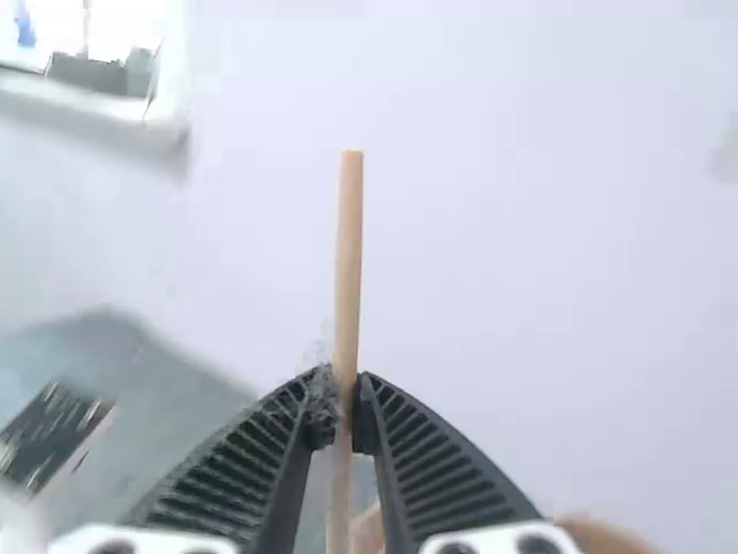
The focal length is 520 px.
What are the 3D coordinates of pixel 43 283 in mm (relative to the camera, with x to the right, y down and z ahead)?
(-505, 14, 827)

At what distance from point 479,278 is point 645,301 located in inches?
5.21

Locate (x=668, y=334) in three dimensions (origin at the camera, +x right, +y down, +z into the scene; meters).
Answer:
(0.236, 0.046, 0.410)

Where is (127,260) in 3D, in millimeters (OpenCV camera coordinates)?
(-322, -19, 714)

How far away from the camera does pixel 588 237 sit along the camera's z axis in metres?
0.419

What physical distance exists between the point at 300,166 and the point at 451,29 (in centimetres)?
19.8

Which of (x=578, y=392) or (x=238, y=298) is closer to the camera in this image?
(x=578, y=392)

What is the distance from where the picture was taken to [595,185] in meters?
0.408

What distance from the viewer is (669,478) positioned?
43.9 centimetres

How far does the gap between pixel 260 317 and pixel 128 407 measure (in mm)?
168

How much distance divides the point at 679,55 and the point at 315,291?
15.12 inches

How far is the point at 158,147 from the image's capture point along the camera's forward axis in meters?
0.633

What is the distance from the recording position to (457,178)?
46.2 cm

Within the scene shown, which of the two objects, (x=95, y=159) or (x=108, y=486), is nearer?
(x=108, y=486)

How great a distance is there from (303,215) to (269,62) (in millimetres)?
156

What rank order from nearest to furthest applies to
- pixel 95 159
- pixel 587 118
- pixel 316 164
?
pixel 587 118, pixel 316 164, pixel 95 159

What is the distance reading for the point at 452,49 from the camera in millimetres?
436

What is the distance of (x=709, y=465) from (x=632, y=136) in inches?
10.61

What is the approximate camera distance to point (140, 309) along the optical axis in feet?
2.398

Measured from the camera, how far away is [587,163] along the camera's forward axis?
1.334 ft

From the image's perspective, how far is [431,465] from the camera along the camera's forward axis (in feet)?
0.308

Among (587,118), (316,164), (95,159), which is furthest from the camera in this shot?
(95,159)

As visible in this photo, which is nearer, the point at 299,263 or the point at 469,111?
the point at 469,111
